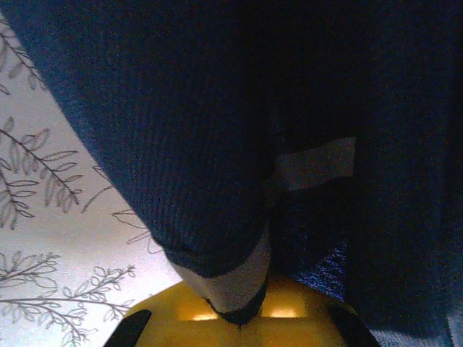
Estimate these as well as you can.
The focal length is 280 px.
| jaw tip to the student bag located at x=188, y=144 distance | 58 mm |
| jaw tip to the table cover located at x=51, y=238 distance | 60 mm |
